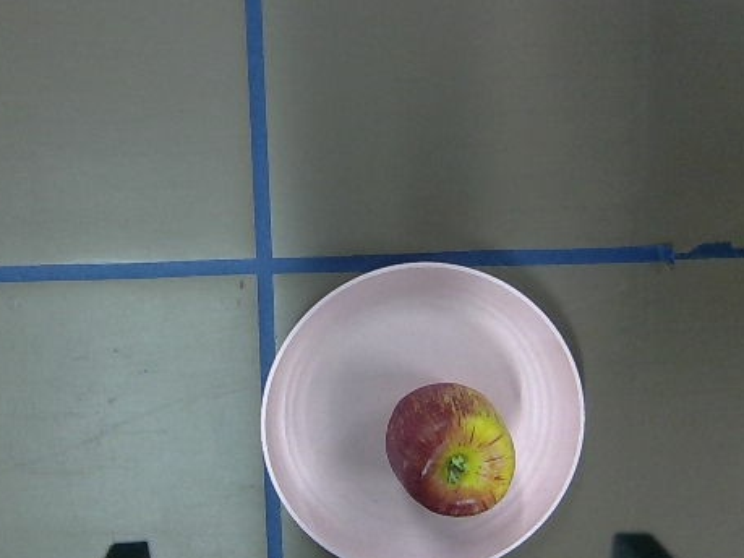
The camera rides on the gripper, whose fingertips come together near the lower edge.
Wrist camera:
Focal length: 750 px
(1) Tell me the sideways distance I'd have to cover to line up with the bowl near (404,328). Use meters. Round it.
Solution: right 0.04 meters
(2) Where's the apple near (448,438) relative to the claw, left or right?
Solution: right
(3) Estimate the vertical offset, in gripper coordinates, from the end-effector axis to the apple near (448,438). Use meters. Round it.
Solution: down 0.05 meters
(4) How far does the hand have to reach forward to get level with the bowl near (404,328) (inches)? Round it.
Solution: about 12 inches
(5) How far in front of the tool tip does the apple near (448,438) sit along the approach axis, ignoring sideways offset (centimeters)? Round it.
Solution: about 25 centimeters
